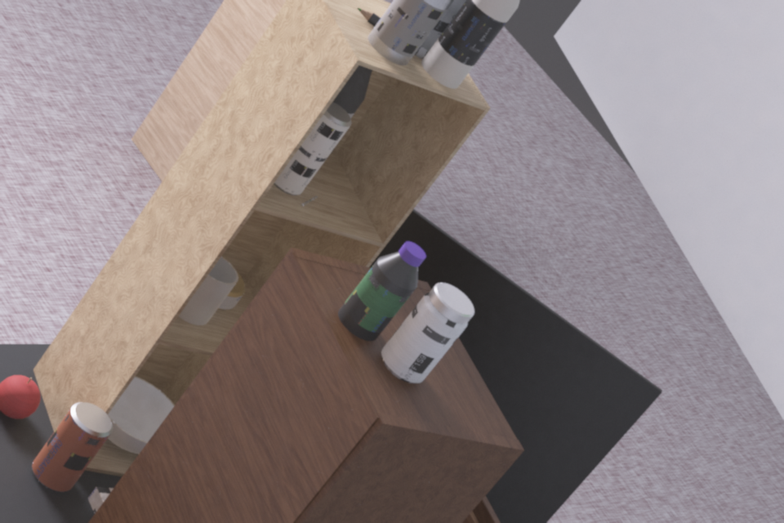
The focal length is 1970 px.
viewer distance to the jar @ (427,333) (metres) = 2.3
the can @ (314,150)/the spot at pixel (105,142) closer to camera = can @ (314,150)
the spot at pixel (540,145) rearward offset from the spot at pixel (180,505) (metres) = 4.9
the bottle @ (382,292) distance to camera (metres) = 2.3
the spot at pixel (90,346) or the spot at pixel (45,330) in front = spot at pixel (90,346)
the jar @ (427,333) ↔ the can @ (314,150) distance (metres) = 0.5
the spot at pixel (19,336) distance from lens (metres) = 4.5
